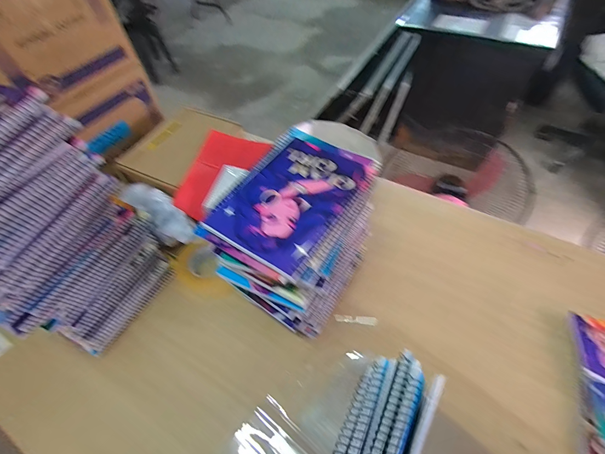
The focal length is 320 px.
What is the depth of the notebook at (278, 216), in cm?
41.4
